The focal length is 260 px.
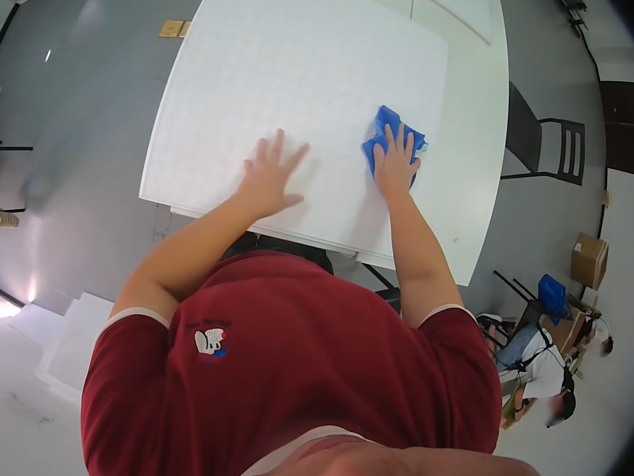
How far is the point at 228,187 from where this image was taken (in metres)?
0.461

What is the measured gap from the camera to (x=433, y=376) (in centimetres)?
18.7

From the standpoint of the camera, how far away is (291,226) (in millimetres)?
519

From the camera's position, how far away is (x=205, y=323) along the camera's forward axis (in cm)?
18.8

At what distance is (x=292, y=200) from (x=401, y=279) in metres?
0.222

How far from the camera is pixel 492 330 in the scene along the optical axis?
5.173 feet

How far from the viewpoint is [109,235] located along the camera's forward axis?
0.953 metres

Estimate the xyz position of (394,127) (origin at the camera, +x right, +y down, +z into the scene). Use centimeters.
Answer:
(16.3, -22.1, 48.4)

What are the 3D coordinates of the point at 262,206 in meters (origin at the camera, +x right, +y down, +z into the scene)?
(-0.081, -0.047, 0.386)

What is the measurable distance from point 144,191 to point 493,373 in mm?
596

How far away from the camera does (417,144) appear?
0.499 meters

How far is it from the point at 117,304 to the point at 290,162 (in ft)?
1.070

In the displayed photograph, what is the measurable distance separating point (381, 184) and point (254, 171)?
0.238 metres

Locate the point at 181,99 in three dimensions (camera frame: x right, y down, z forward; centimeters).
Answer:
(-24.7, -26.5, 39.7)

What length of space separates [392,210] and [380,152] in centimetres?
11.4

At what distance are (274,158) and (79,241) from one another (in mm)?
1190

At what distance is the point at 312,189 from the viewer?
1.666 feet

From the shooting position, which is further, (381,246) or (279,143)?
(381,246)

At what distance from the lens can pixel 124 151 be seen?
2.800 ft
